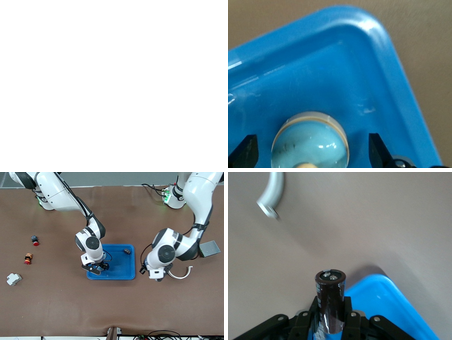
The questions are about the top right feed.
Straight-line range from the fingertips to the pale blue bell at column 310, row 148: 3 centimetres.
